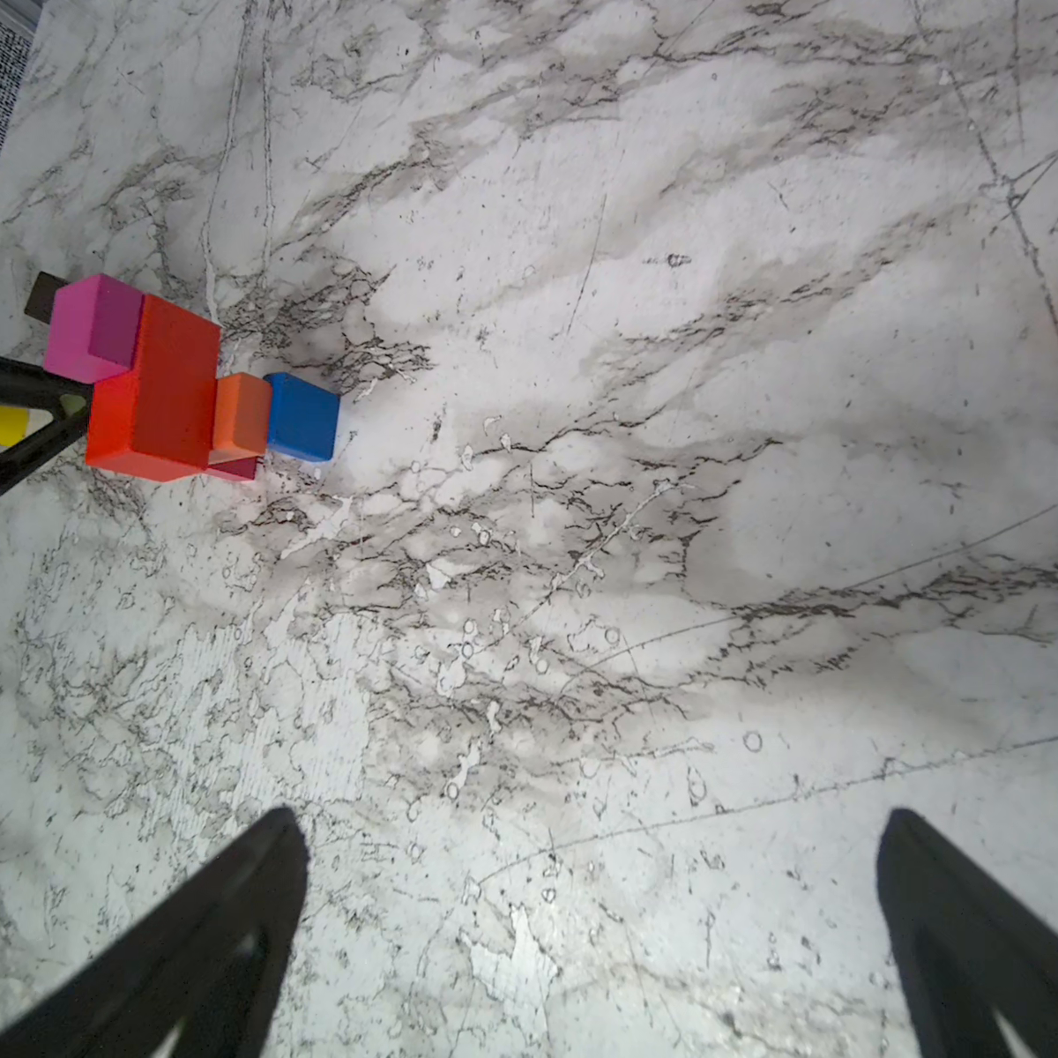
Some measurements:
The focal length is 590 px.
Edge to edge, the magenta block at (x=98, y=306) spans 3.0 centimetres.
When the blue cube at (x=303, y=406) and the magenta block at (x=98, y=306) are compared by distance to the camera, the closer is the magenta block.
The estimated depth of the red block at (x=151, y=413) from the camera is 22.1 centimetres.
